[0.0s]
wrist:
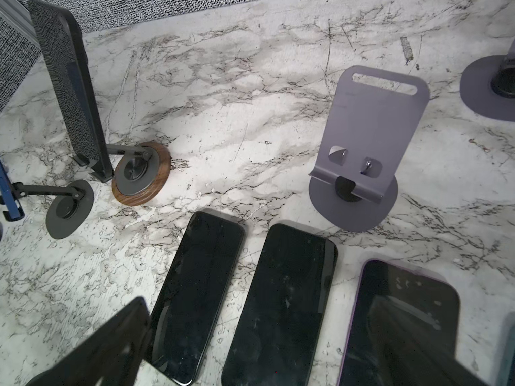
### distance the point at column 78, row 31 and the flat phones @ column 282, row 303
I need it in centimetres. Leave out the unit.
27.6

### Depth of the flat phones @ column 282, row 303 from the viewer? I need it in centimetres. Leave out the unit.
21.4

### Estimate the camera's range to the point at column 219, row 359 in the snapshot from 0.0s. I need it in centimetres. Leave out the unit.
22.0

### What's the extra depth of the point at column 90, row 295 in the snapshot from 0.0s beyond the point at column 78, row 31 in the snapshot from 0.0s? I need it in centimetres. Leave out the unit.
10.4

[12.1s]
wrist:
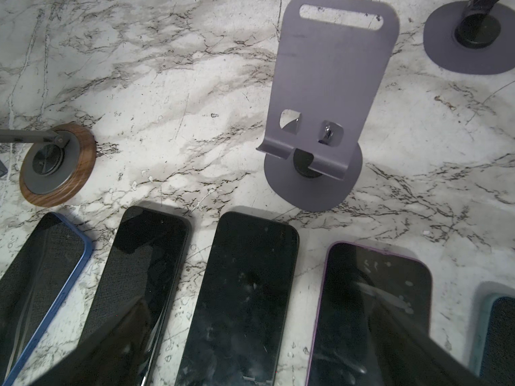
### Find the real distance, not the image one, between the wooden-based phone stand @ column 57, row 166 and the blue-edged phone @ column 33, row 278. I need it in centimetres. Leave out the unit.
10.8

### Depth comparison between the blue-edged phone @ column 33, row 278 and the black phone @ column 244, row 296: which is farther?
blue-edged phone

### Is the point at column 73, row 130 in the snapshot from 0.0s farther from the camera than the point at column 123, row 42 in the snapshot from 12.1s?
No.

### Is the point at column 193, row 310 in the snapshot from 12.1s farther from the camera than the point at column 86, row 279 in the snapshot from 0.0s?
No.

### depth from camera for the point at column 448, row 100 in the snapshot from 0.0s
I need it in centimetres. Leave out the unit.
24.4

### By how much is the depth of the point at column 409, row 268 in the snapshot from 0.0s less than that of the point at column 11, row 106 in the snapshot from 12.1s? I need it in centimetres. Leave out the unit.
11.1

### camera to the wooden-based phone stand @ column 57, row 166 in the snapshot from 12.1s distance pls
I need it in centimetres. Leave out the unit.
25.2

